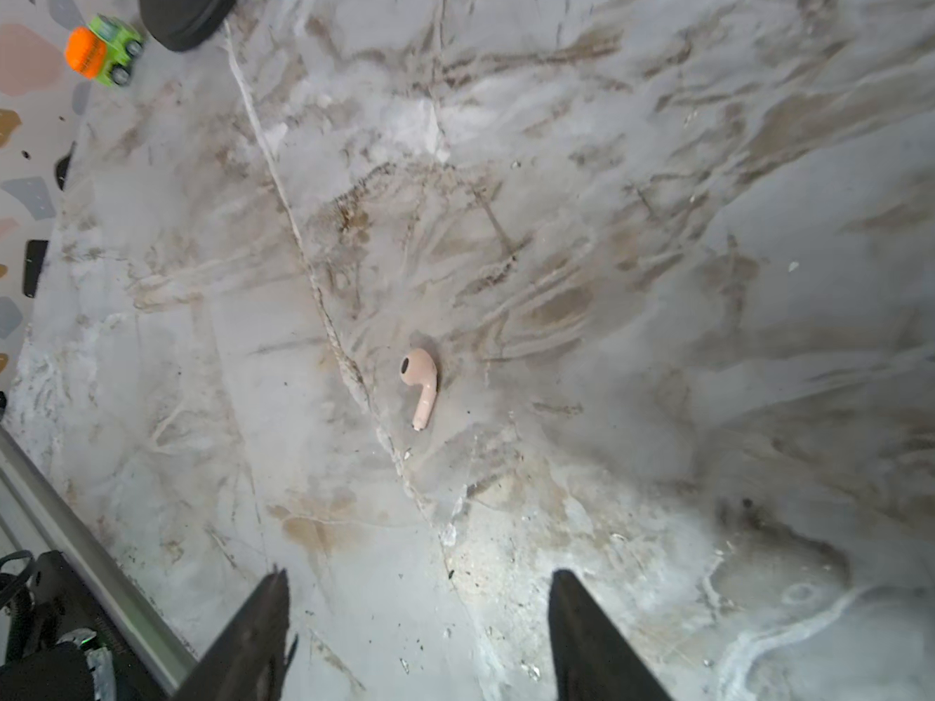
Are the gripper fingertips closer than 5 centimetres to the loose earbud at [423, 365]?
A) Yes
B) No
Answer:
B) No
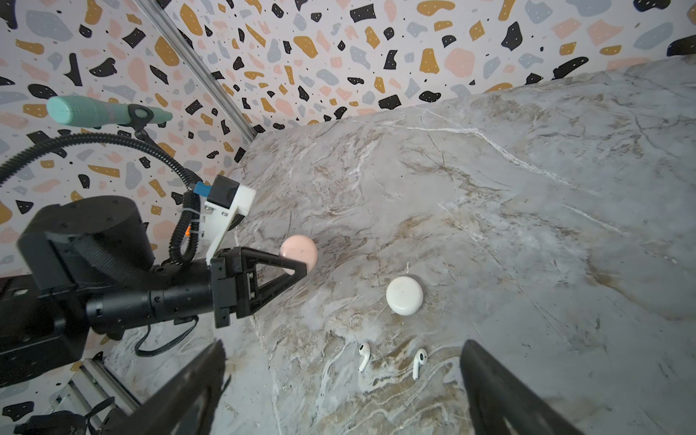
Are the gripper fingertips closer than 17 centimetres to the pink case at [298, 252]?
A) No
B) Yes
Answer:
A) No
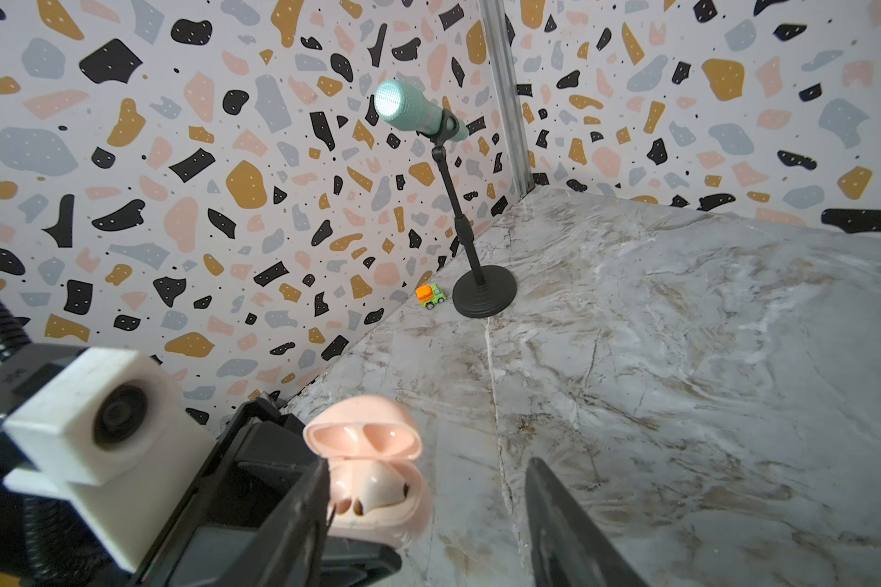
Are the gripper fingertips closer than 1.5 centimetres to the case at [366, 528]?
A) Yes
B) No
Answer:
B) No
